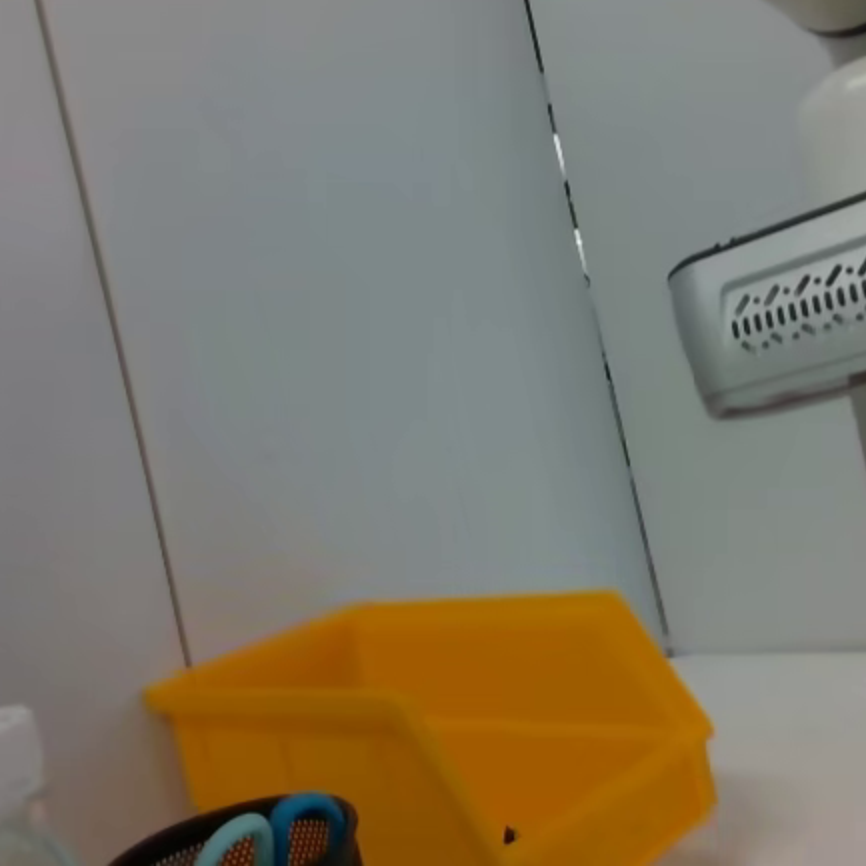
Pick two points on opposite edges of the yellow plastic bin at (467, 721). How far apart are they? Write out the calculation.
Actual size ≈ 24.5 cm
Edge pixels: (175, 730), (711, 730)
Size in the image = 711 - 175 = 536 px
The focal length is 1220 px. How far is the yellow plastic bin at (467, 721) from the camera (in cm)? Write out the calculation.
Distance = focal length × actual size / size in the image = 1220 × 24.5 / 536 = 55.8 cm
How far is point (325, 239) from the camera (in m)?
0.715
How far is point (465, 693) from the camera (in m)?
0.617
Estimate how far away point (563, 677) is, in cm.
57.0
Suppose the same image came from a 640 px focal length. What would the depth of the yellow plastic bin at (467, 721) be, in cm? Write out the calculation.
Distance = focal length × actual size / size in the image = 640 × 24.5 / 536 = 29.3 cm
